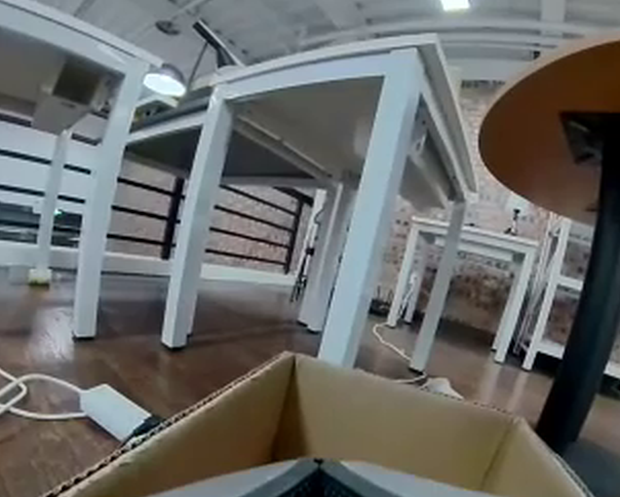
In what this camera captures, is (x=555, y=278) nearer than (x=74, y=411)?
No

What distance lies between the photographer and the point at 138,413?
400 mm

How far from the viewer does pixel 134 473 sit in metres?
0.12

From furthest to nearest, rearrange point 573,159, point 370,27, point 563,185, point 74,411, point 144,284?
point 370,27, point 144,284, point 563,185, point 573,159, point 74,411

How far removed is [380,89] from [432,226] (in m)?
1.56

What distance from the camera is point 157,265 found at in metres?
2.05

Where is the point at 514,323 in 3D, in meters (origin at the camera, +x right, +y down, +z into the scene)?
(1.240, 0.413, 1.633)

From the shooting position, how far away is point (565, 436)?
0.45 meters

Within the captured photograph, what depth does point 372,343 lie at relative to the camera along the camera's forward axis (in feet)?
4.71

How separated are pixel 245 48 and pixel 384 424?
5.11m

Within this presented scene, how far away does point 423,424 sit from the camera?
30.8 cm

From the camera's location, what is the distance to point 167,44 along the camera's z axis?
4.18 metres

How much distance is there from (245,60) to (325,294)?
14.327 feet

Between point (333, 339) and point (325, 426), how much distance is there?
18.4 cm

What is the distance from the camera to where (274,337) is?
3.796 feet

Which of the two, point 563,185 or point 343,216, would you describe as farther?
point 343,216

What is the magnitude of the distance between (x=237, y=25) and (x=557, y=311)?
472.6 centimetres

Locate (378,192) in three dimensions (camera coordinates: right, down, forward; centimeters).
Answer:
(11.1, -9.4, 50.6)

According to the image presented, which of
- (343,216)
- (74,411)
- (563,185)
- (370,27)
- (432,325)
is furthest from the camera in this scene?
(370,27)

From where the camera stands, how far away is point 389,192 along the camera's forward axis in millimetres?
510

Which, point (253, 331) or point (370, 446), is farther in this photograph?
point (253, 331)

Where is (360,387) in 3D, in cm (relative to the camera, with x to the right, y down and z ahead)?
(5.9, 16.1, 33.4)

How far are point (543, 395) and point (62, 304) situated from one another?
1.96m
